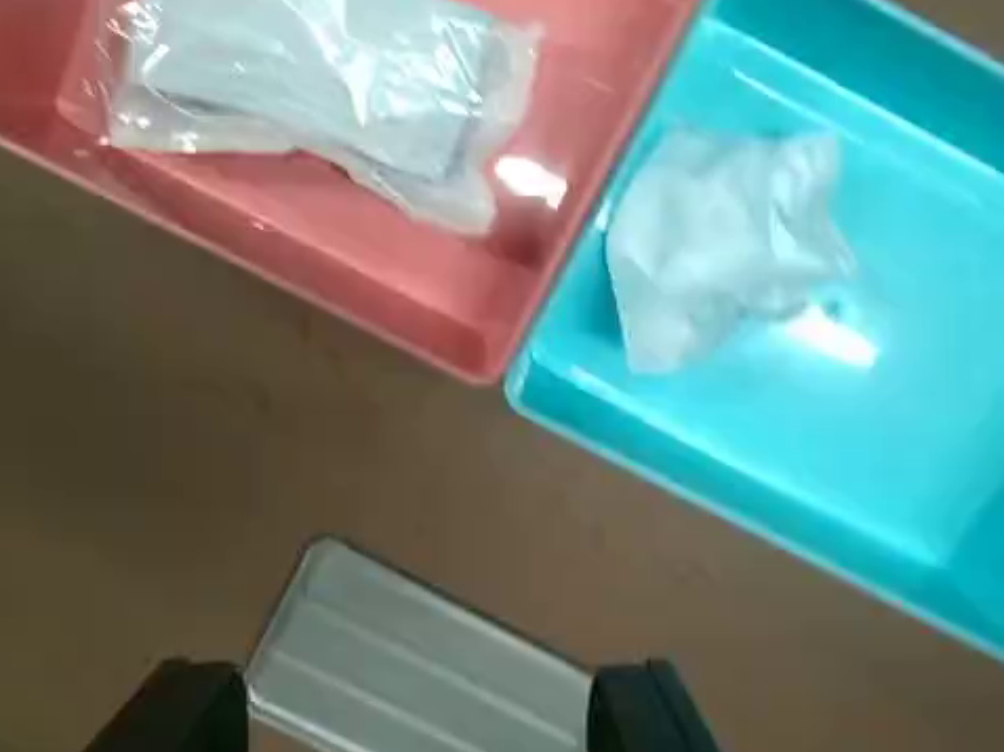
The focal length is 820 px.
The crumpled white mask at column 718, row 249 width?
12.0 centimeters wide.
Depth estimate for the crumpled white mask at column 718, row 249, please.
It's roughly 42.1 centimeters from the lens.
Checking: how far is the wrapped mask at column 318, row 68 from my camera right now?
The wrapped mask at column 318, row 68 sits about 45.0 centimeters away.
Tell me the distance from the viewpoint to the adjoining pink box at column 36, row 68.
43.4 centimeters or so.
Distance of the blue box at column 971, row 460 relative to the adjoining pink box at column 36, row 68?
57.2 centimeters or so.
